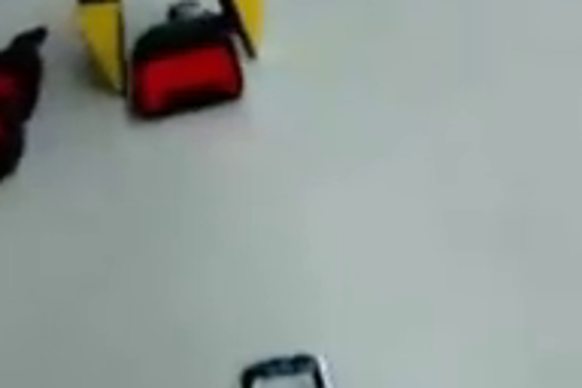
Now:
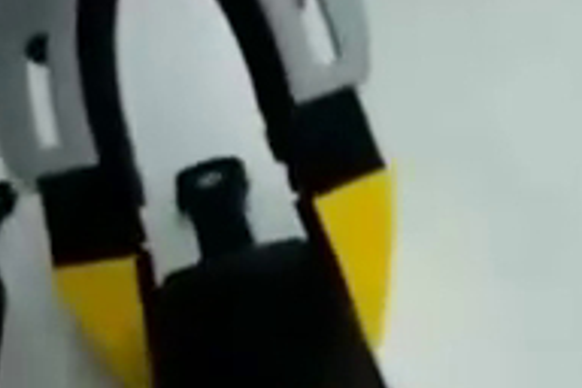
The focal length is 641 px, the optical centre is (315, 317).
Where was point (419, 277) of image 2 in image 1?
[290, 39]
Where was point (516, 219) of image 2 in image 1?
[355, 16]
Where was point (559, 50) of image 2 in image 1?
out of view
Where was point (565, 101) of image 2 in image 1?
out of view
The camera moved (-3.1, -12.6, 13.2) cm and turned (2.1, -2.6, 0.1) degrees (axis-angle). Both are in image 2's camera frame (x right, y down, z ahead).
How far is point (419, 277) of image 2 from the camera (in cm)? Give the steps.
In image 1: (290, 39)
Lens distortion: too large to triangulate
Depth by eye ≈ 19.8 cm
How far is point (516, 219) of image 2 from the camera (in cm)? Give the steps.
In image 1: (355, 16)
Lens distortion: too large to triangulate
Depth by eye ≈ 21.2 cm
